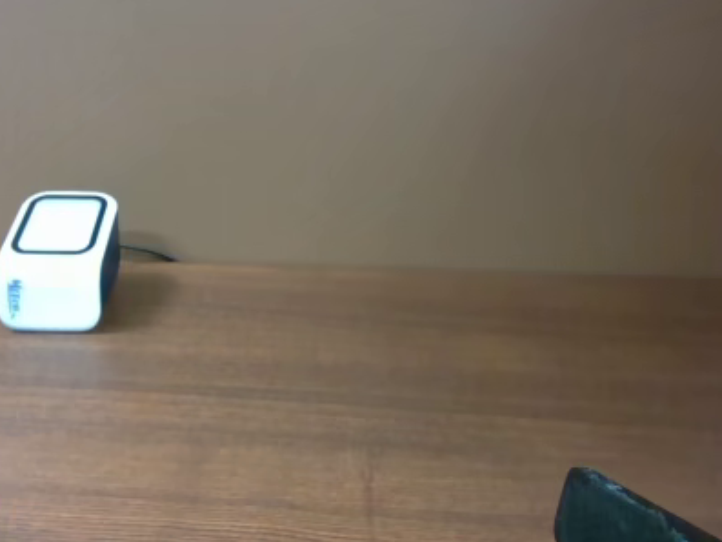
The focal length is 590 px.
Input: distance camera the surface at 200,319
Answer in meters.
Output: The camera is 0.516 m from the surface at 200,319.
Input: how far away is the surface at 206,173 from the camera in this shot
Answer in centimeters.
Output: I'd say 59.4 cm.
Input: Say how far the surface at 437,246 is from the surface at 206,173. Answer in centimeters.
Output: ~25.9 cm
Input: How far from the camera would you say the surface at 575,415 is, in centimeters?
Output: Depth: 44.6 cm.
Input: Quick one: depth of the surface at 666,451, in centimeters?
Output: Somewhere near 41.9 cm.
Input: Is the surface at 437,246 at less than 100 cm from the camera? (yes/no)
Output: yes
